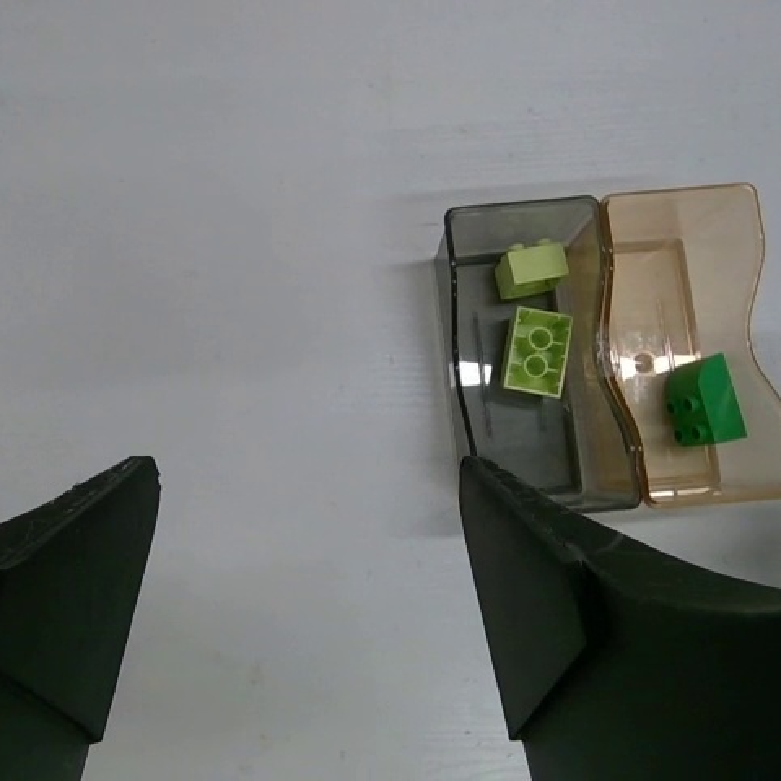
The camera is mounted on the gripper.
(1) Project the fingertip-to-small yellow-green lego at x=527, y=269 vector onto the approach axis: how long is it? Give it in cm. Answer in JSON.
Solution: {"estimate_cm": 19.6}
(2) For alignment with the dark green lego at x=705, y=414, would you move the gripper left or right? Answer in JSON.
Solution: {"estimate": "right"}
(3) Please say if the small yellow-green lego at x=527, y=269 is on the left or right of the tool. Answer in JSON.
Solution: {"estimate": "right"}
